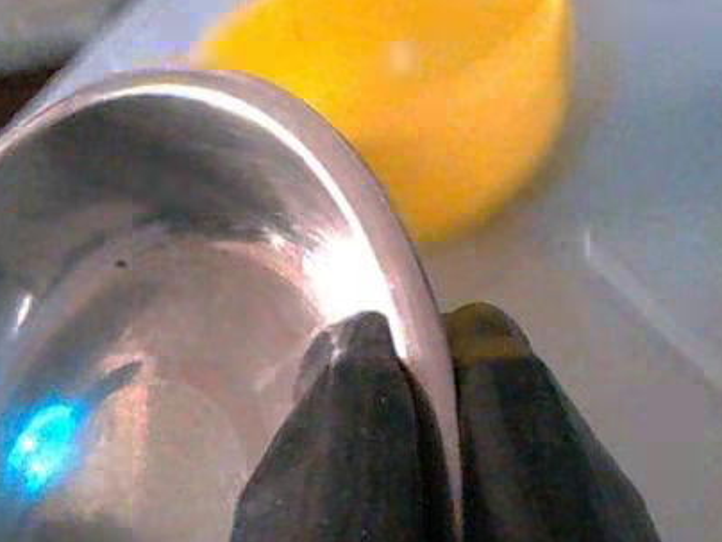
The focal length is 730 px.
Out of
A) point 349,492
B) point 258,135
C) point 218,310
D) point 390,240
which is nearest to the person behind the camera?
point 349,492

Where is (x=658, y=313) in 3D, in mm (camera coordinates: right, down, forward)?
(64, 9, 155)

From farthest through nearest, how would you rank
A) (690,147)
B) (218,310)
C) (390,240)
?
(690,147) → (218,310) → (390,240)

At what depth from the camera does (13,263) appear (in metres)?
0.164

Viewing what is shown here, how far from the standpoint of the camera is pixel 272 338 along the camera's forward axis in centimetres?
13.4

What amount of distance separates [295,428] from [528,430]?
0.022 meters

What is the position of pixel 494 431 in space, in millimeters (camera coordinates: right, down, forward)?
(12, 15, 66)

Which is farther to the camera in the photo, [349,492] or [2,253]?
[2,253]

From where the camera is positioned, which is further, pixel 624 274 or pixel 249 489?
pixel 624 274

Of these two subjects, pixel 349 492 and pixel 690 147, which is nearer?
pixel 349 492

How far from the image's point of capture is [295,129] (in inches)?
4.00

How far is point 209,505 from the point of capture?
13.2cm

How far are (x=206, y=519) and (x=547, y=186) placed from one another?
0.123 meters

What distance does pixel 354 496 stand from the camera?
0.060m

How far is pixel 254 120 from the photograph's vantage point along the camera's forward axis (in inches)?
4.26

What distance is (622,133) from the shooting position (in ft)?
0.661

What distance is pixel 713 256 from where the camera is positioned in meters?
0.162

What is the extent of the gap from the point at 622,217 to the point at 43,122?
0.134 meters

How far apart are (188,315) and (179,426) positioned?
0.074ft

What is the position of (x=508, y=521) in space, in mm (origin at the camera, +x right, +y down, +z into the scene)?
(12, 21, 59)

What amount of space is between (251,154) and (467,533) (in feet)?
0.246

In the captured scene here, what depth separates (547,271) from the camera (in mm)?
174
